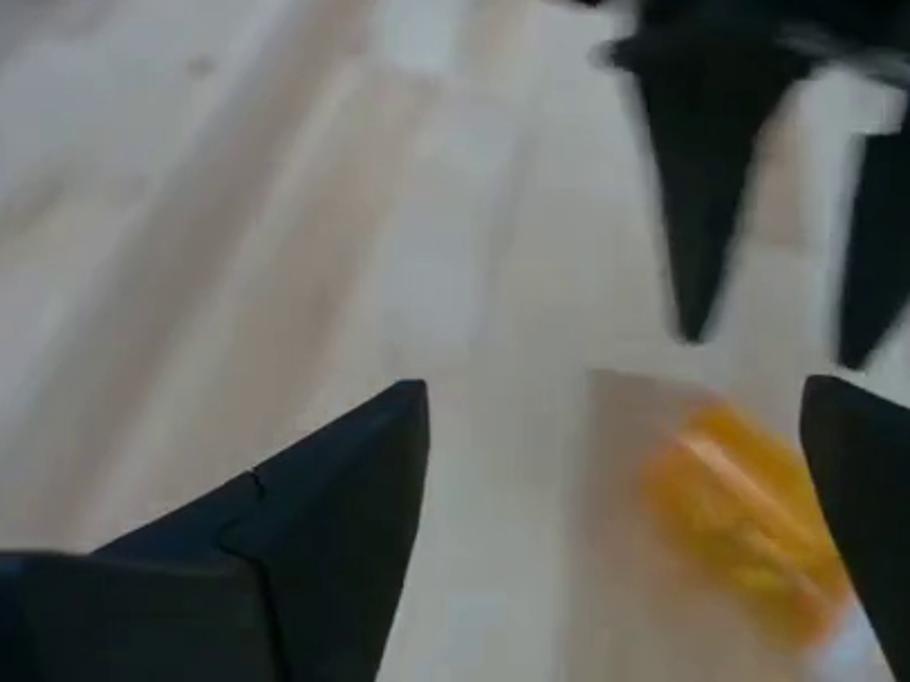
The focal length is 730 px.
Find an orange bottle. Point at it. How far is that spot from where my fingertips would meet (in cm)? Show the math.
Where the fingertips would meet: pixel (617, 412), depth ≈ 11.0 cm
Orange bottle: pixel (729, 492), depth ≈ 22.2 cm
Forward = object depth - fingertip depth = 22.2 - 11.0 = 11.2 cm
Right of the fingertips ≈ 4.5 cm
Down from the fingertips ≈ 4.4 cm
Straight-line distance = √(forward² + right² + down²) = √(11.2² + 4.5² + 4.4²) = 12.8 cm
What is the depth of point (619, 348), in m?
0.262
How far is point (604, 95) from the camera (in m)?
0.353
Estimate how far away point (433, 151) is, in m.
0.311
